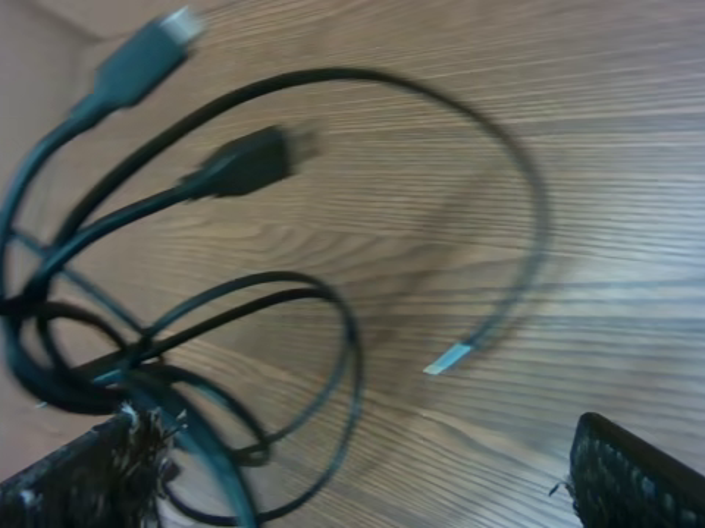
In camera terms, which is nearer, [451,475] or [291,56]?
[451,475]

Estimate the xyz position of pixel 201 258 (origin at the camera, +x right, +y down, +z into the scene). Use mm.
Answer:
(-157, -6, 506)

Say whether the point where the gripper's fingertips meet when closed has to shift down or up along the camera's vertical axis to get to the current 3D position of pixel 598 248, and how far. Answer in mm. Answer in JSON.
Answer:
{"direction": "up", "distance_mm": 44}

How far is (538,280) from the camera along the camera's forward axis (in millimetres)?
309

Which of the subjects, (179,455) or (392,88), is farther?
(179,455)

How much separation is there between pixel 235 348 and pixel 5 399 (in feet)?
1.591

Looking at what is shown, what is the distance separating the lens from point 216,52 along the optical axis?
553 mm

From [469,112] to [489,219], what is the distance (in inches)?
3.43

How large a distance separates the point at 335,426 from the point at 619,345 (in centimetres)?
21.6

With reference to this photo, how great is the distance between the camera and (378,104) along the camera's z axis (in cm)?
40.8

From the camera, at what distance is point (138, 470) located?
84 millimetres

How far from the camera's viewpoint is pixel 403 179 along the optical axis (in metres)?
0.381

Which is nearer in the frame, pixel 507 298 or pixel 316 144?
pixel 507 298

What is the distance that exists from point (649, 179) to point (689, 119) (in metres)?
0.041

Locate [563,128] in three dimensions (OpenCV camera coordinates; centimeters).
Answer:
(14.3, -9.2, 31.5)

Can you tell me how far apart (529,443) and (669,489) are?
25.4 centimetres

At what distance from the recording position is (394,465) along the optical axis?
345 millimetres

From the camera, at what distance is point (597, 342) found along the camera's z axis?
283mm

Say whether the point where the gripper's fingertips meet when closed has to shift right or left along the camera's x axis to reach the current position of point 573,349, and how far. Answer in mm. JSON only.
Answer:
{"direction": "right", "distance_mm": 134}

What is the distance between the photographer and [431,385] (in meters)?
0.339

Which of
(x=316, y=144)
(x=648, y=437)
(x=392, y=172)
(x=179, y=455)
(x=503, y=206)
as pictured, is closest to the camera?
(x=648, y=437)

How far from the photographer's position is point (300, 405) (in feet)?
1.319

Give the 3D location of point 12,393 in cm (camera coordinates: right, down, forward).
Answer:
(-48.7, 18.7, 69.9)

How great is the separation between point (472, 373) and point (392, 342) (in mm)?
66

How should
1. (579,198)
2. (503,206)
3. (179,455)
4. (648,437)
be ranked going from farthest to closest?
(179,455), (503,206), (579,198), (648,437)

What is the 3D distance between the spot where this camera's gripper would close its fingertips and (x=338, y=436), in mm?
300

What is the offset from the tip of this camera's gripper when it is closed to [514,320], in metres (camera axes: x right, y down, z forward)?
(0.105, 0.003, 0.218)
